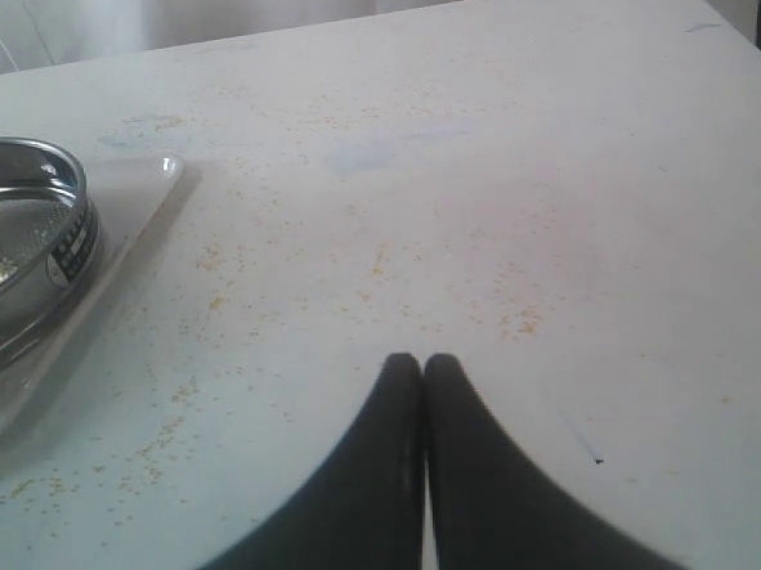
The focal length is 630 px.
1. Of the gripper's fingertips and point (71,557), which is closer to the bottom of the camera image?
Point (71,557) is closer to the bottom edge than the gripper's fingertips.
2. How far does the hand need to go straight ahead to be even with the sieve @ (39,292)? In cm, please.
Around 19.2 cm to go.
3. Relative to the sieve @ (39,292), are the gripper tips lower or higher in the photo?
The gripper tips are lower in the photo.
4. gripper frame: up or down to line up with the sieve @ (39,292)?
For pointing at the sieve @ (39,292), the required vertical shift in the tool frame is down.
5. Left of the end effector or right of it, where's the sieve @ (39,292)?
That's left.
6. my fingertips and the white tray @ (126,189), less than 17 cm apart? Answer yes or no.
No
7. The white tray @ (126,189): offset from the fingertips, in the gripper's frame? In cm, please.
Move the gripper 20.6 cm to the left, 5.9 cm down and 35.4 cm forward.
